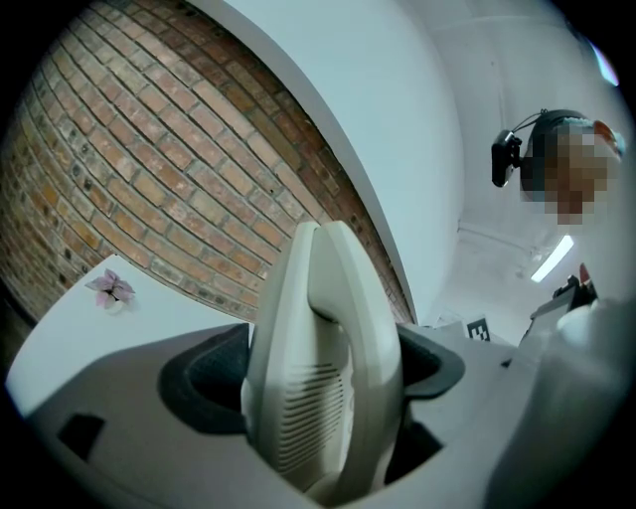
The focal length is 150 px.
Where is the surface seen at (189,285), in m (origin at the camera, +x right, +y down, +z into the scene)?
(-0.399, 0.101, 0.375)

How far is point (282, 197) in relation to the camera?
0.460m

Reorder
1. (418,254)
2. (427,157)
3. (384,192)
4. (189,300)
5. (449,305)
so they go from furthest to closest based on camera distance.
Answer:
(449,305)
(418,254)
(427,157)
(384,192)
(189,300)

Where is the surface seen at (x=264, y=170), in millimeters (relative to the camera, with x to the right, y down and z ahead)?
(-160, -247, 400)

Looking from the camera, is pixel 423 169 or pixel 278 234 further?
pixel 423 169

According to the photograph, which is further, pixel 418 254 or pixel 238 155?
pixel 418 254

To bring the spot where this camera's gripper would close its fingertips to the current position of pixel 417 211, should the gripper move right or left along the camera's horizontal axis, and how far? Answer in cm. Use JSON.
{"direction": "right", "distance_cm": 52.9}

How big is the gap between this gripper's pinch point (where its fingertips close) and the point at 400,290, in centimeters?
146.8

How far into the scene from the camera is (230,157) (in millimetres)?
336

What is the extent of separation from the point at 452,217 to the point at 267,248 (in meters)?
1.805

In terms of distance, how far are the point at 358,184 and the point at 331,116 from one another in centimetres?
25.2

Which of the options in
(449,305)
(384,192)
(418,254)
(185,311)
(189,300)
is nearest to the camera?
(185,311)

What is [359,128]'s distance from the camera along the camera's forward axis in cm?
36.1

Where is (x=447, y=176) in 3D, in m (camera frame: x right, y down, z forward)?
(1.002, -0.597, 0.874)

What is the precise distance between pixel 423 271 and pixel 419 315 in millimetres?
1154

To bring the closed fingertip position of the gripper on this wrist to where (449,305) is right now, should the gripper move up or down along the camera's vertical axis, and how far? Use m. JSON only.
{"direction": "down", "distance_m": 1.011}

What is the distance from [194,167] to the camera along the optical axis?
11.57 inches

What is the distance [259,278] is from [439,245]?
1533 millimetres

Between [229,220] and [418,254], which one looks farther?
[418,254]

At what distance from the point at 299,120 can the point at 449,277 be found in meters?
3.266

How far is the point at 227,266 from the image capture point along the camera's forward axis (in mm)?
430

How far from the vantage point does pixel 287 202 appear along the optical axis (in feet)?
1.554

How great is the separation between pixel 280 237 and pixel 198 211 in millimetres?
264

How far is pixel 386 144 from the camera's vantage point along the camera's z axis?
0.436 m

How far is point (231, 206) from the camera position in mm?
384

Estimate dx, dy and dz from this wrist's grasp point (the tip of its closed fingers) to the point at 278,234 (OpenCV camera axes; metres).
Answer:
(-0.142, -0.118, 0.385)

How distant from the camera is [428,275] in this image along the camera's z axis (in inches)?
50.97
